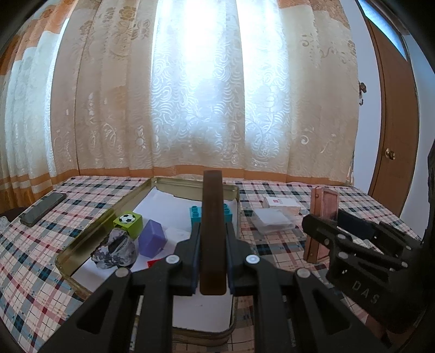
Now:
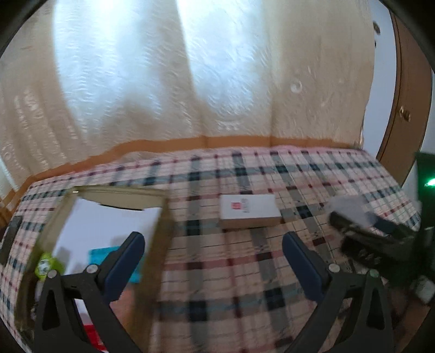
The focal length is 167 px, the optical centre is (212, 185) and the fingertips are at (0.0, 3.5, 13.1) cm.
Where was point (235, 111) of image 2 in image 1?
[267, 154]
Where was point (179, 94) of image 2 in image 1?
[236, 137]
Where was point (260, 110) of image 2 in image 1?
[282, 156]
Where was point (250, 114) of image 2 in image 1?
[276, 157]
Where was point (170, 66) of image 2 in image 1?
[235, 117]
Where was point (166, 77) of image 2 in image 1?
[230, 124]
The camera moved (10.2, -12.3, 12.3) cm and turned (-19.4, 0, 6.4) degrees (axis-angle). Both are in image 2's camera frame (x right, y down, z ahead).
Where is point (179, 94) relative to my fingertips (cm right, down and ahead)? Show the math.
In image 1: (236, 137)
Lens distortion: too large to triangulate
Depth by eye ≈ 26.4 cm
Right of the camera ≈ -6.0 cm
Down from the camera ≈ -16.6 cm
Offset = (right, down, depth) − fingertips = (-6.0, -16.6, 26.4) − (0.0, 3.5, 13.1) = (-6.0, -20.1, 13.3) cm
Between the fingers? no
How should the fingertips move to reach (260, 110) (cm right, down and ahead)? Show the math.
In image 1: (282, 156)
Lens distortion: too large to triangulate
Depth by eye ≈ 30.0 cm
Right of the camera ≈ 9.5 cm
Down from the camera ≈ -15.1 cm
Offset = (right, down, depth) − fingertips = (9.5, -15.1, 30.0) − (0.0, 3.5, 13.1) = (9.5, -18.6, 16.9) cm
Between the fingers? no
